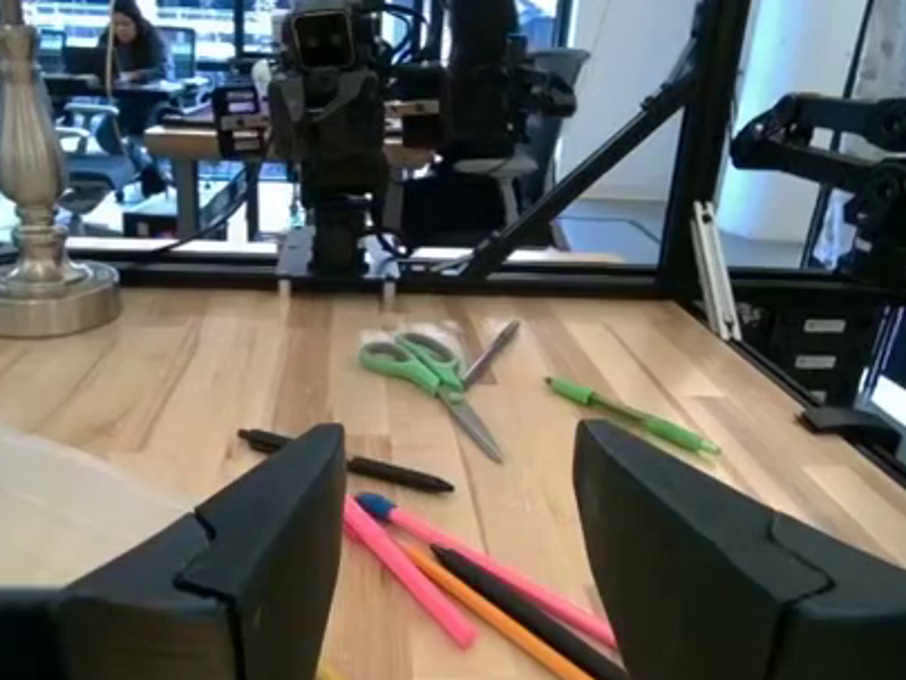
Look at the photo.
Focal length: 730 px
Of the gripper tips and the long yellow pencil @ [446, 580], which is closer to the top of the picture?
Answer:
The gripper tips.
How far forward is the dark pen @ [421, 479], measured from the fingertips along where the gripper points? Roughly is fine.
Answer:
28 cm.
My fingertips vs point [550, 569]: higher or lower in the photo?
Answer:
Higher.
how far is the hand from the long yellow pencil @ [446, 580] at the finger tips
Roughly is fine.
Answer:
26 cm.
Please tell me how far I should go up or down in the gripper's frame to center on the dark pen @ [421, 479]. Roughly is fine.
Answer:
Down by 17 cm.
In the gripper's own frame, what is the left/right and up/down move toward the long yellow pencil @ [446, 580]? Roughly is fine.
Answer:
Right by 1 cm / down by 18 cm.
